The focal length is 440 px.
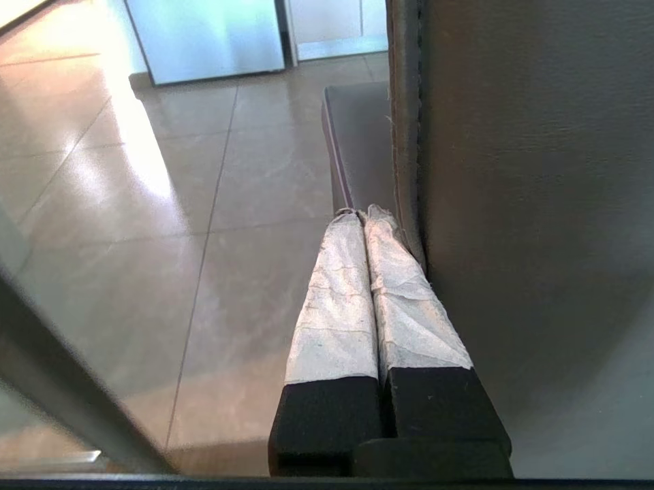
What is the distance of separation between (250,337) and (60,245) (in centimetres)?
63.5

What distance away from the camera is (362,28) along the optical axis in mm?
2074

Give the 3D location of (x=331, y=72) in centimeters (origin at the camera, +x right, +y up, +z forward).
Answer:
(1.8, 72.0, 186.0)

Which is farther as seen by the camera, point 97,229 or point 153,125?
point 153,125

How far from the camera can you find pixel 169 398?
32.26 inches

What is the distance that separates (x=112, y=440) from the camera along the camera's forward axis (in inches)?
19.70

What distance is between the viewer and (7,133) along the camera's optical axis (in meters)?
1.67

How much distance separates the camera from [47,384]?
0.40 metres

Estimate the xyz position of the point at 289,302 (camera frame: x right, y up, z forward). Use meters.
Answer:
(-0.083, -0.127, 0.972)

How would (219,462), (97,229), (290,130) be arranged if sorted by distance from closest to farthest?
(219,462) < (97,229) < (290,130)

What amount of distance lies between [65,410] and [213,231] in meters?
0.77

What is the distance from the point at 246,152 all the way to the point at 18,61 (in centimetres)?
165.5

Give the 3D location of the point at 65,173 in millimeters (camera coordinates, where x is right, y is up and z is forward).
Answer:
(-848, 232, 1426)

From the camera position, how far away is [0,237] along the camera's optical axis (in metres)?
1.13

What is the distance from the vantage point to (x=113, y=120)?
1.68 m

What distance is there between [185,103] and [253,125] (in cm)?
37.3

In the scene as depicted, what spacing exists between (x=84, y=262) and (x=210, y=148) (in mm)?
566

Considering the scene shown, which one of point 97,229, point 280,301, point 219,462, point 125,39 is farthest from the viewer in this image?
point 125,39

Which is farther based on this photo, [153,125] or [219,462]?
[153,125]

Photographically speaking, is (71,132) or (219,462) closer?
(219,462)

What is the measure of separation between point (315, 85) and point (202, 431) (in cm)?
140.9

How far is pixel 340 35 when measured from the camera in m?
2.07

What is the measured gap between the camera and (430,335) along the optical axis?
0.09 meters
